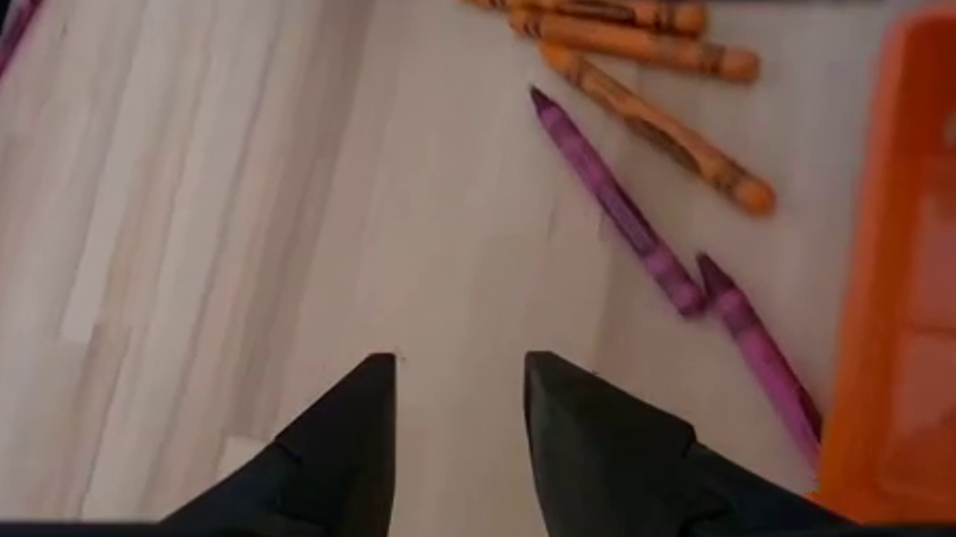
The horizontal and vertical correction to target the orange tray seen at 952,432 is 12.1 cm to the right and 3.7 cm down.
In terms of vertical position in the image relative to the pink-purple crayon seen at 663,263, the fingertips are further down.
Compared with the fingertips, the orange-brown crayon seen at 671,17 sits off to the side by 7.1 cm to the right.
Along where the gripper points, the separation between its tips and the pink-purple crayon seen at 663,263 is 9.3 cm.
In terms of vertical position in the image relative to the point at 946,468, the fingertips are further up.
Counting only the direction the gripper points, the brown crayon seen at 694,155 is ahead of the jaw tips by 10.6 cm.
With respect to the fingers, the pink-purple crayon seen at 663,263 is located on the right.
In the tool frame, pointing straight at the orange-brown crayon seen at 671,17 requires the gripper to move up.
